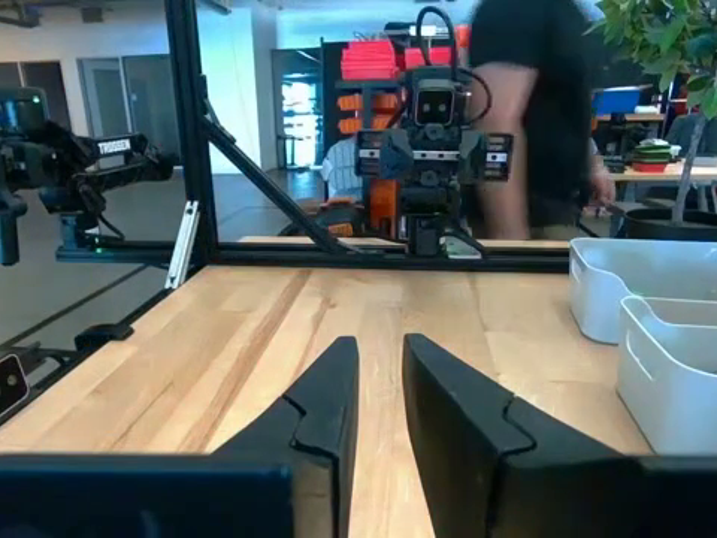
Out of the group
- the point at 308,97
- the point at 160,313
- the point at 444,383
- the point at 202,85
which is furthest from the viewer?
the point at 308,97

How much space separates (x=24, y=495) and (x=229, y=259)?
78.2 cm

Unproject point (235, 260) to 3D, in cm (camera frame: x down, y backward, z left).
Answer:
(-1.4, -79.2, 20.5)

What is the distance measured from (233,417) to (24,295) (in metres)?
3.139

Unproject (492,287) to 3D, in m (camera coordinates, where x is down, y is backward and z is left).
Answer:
(0.026, -0.683, -0.185)

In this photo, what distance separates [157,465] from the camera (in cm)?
3.4

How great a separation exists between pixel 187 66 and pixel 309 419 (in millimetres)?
745

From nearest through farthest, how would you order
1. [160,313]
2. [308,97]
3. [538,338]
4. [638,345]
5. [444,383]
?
[444,383], [638,345], [538,338], [160,313], [308,97]

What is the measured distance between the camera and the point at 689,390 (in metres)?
0.321

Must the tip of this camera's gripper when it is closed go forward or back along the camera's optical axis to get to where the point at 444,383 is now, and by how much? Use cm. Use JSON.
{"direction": "back", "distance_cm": 2.9}

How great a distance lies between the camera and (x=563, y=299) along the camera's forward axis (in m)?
0.640

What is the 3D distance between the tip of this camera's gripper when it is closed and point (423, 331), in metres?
0.453

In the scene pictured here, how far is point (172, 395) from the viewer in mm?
429

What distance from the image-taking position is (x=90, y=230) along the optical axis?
0.817 m

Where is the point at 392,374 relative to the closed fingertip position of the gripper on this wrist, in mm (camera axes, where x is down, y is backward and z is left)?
(82, -356, -27)

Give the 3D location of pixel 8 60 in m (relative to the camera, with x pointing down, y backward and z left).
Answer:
(-2.019, -4.451, 3.392)

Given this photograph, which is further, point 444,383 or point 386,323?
point 386,323

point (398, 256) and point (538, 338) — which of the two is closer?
point (538, 338)

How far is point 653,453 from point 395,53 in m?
2.656

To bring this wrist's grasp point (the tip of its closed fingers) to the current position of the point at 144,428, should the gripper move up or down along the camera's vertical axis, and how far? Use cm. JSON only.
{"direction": "down", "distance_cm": 11.1}

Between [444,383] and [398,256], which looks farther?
[398,256]

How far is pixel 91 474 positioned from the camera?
0.033 m

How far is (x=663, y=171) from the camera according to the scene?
230.6cm

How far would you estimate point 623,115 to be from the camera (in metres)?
2.816

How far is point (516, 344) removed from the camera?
0.523 meters

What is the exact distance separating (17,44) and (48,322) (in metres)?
3.518

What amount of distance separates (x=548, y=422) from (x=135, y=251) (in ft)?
2.774
